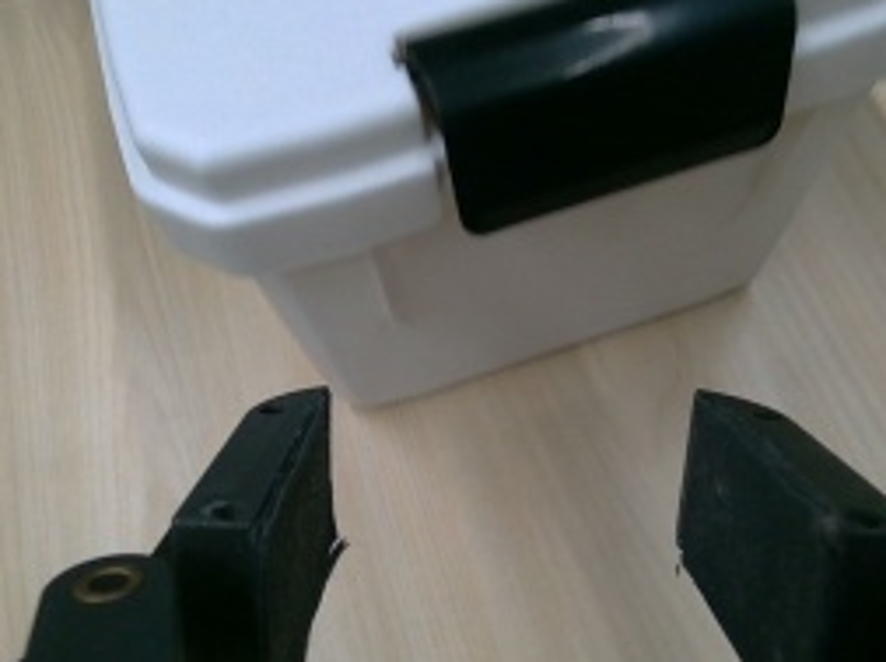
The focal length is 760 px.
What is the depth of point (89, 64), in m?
0.344
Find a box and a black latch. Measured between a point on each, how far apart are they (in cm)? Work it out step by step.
Box: at (369, 113), depth ≈ 13.4 cm
Black latch: at (611, 85), depth ≈ 13.7 cm
Gap in the image plane ≈ 4.4 cm
Depth gap = 13.7 - 13.4 = 0.3 cm
Distance = sqrt(gap in the image plane^2 + depth gap^2) = sqrt(4.4^2 + 0.3^2) = 4.4 cm
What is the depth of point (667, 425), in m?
0.256
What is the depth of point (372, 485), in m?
0.259
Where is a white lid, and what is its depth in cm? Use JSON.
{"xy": [278, 141], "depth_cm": 13.4}
